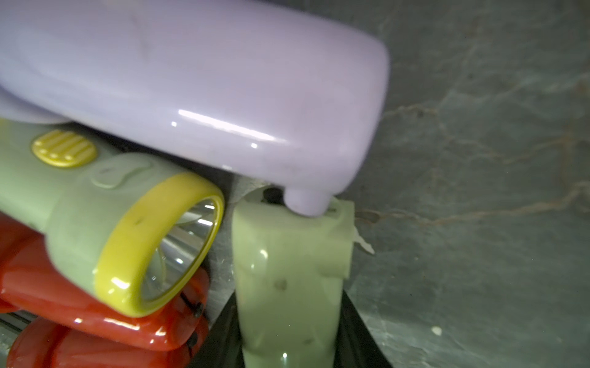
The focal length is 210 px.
Operator: Looking at this photo, what's the depth of point (254, 356)?
Robot: 0.064 metres
Operator: Compute the norm of the vector from point (512, 174) to point (402, 152).
Robot: 0.032 metres
Operator: Which has more distance from the camera: point (172, 338) or point (262, 356)?
Robot: point (172, 338)
